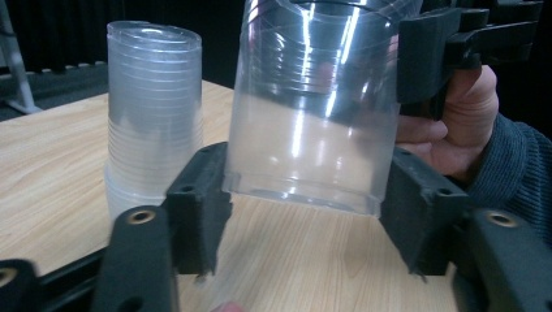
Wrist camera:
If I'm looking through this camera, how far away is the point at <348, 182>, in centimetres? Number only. 7.9
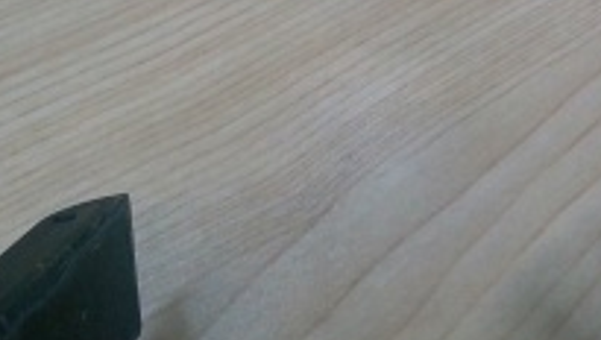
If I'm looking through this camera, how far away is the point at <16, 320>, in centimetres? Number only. 6.2
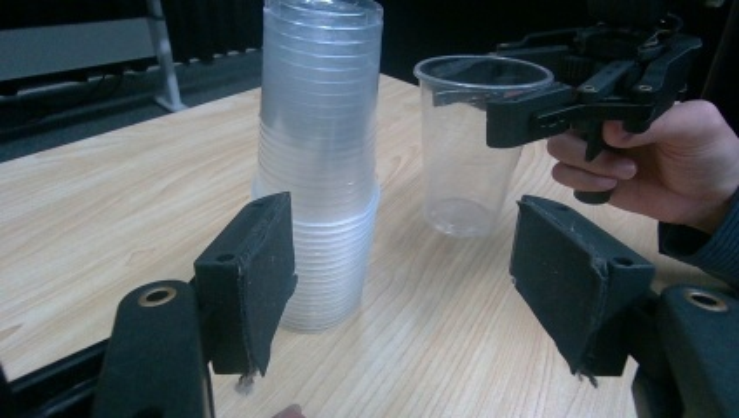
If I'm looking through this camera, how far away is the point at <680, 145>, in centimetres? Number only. 21.9
